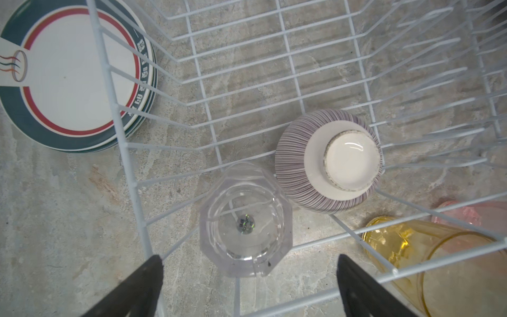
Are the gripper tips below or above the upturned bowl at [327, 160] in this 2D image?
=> below
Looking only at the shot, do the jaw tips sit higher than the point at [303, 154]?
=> no
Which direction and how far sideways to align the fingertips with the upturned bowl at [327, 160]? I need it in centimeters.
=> right: 6.8 cm
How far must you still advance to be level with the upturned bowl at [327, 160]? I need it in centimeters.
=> 7.2 cm
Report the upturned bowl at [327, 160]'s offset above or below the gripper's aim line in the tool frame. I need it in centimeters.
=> up: 2.2 cm
